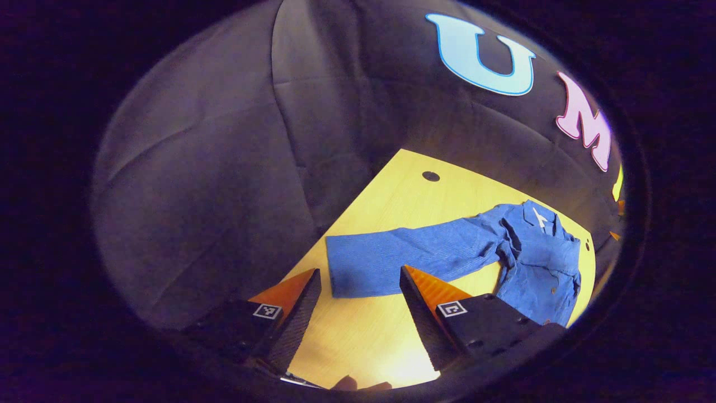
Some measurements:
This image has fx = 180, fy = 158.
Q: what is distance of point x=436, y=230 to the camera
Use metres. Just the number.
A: 0.333
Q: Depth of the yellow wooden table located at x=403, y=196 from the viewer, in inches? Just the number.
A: 16.0
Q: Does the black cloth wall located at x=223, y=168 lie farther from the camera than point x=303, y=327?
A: yes
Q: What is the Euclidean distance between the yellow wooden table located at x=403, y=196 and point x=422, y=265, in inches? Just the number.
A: 7.5
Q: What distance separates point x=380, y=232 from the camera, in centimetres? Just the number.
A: 32.6
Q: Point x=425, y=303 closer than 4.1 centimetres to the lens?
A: no
